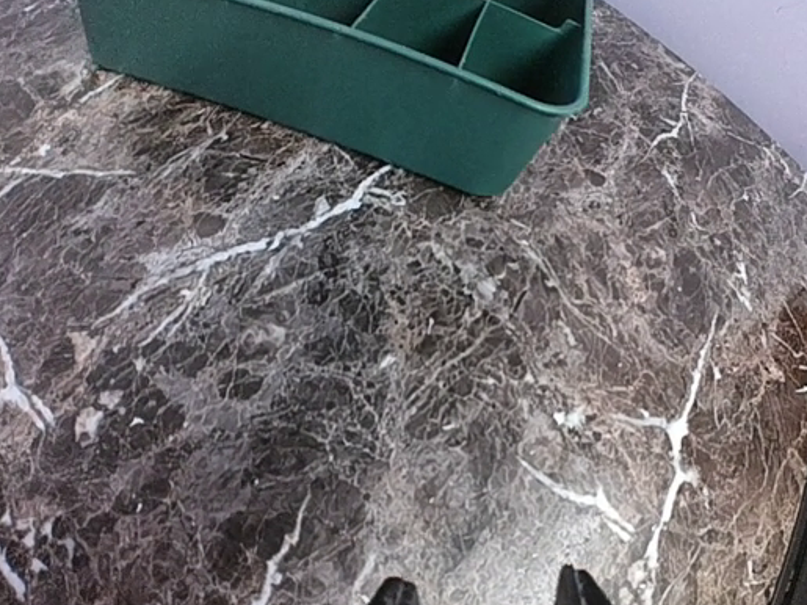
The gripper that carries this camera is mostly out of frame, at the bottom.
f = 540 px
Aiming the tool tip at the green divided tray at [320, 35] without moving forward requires 74 millimetres left and 112 millimetres up.
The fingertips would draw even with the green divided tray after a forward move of 192 millimetres.
